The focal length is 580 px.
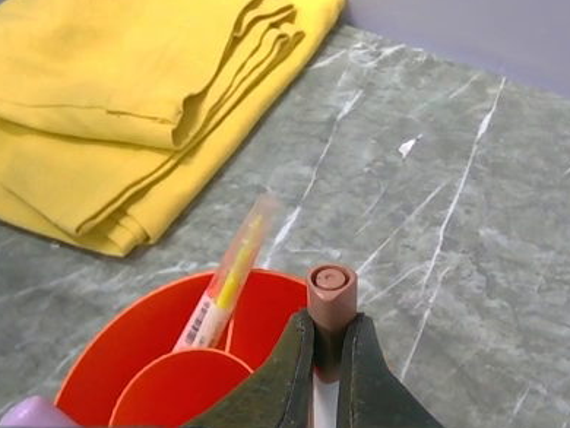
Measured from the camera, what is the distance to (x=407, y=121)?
0.412 metres

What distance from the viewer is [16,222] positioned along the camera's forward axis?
420 millimetres

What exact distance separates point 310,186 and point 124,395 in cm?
21.8

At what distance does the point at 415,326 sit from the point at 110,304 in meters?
0.196

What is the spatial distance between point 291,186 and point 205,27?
15.0 centimetres

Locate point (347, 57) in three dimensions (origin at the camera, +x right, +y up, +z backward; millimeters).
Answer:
(50, 123, -460)

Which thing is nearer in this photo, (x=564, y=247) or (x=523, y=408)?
(x=523, y=408)

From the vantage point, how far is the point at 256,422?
7.9 centimetres

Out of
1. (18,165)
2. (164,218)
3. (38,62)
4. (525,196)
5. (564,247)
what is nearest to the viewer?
(564,247)

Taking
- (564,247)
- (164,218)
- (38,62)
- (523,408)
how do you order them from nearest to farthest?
1. (523,408)
2. (564,247)
3. (164,218)
4. (38,62)

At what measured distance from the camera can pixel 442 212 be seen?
0.365 metres

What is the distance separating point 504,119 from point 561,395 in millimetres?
196

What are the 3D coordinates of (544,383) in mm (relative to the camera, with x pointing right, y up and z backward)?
(141, -92, -293)

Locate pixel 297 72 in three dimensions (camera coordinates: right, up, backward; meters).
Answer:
(0.011, 0.108, -0.453)

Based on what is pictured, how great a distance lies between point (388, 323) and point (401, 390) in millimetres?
248

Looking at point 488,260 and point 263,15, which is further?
point 263,15

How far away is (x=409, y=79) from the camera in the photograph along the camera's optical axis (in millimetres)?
434

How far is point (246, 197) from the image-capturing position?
40.5 cm

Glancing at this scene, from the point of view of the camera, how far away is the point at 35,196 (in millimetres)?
416

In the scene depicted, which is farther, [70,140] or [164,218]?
[70,140]

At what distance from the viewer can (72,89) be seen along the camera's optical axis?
1.467ft

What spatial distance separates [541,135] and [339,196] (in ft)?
0.475

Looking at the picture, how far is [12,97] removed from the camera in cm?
45.4
